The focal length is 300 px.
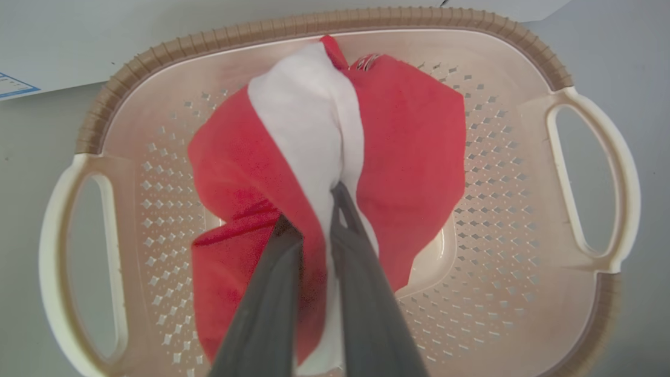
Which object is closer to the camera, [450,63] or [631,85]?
[450,63]

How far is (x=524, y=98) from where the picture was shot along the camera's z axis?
216 millimetres

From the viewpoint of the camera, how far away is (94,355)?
0.14 metres

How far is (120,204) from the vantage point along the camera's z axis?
17.8cm

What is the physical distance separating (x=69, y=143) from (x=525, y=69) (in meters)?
0.42

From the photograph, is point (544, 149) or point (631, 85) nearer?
point (544, 149)

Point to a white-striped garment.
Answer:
[303,115]

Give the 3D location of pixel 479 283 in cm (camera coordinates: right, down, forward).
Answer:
(13.2, 8.7, 28.1)

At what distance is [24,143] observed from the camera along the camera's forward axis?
28.8cm

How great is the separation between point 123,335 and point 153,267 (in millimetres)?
49

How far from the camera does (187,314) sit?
22.5 cm

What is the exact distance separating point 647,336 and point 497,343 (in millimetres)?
327

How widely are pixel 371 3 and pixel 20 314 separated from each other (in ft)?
1.49

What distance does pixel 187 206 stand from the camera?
250mm

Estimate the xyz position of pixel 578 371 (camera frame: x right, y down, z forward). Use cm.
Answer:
(14.1, 10.6, 17.6)

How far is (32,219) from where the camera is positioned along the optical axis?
0.29 m

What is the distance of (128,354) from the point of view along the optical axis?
6.47 inches
